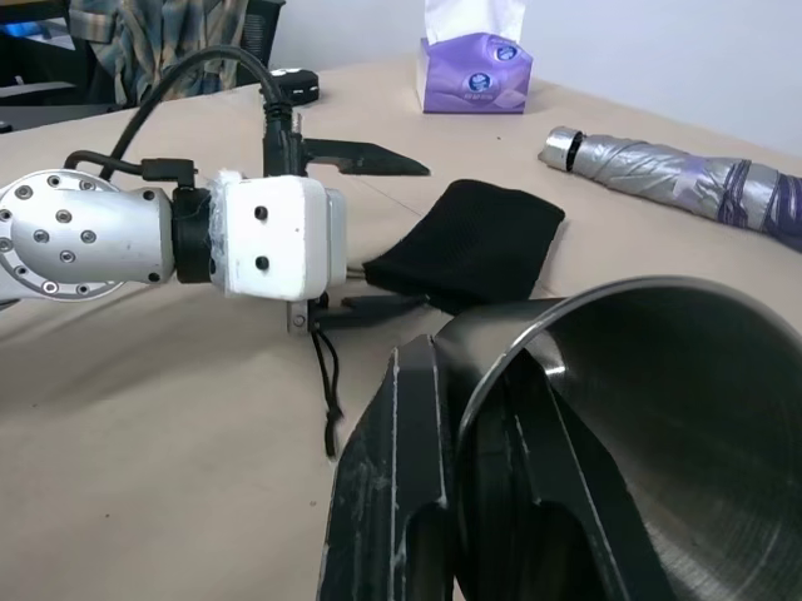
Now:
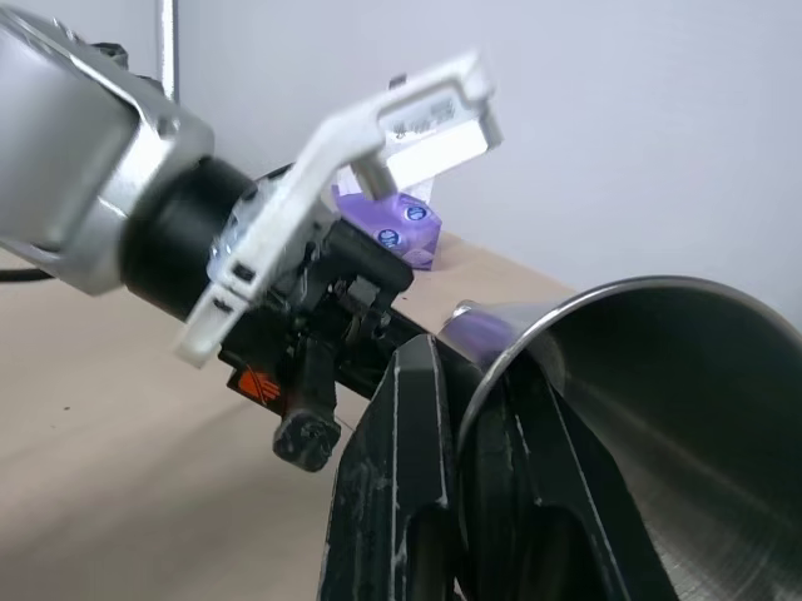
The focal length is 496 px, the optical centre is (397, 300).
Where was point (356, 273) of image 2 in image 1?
moved
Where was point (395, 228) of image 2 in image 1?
[485, 71]
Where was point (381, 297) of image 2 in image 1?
moved
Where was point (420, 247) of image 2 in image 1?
[512, 88]
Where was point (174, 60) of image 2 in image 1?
out of view
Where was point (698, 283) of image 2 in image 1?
on the gripper
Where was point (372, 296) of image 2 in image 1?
moved
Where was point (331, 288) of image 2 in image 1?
moved
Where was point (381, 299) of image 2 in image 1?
moved
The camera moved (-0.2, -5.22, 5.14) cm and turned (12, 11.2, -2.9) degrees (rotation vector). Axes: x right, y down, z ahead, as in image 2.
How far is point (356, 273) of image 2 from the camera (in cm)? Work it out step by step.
Same point in image 1: it moved, so can't triangulate
Estimated depth ≈ 15.5 cm
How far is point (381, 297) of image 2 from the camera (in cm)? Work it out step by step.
Same point in image 1: it moved, so can't triangulate
Estimated depth ≈ 16.0 cm
